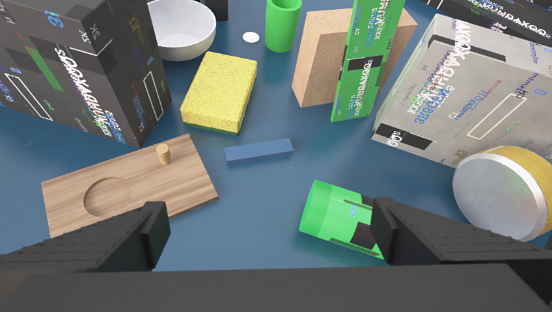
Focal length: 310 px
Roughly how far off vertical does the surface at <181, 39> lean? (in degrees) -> 90°
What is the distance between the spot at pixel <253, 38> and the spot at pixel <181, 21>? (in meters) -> 0.10 m
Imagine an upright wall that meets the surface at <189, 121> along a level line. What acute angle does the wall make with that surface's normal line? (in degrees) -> 88°
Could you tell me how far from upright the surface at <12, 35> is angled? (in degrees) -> 0°
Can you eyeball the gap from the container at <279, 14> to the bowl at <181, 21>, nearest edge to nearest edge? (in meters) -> 0.06 m
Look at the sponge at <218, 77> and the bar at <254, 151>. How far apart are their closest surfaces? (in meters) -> 0.02 m
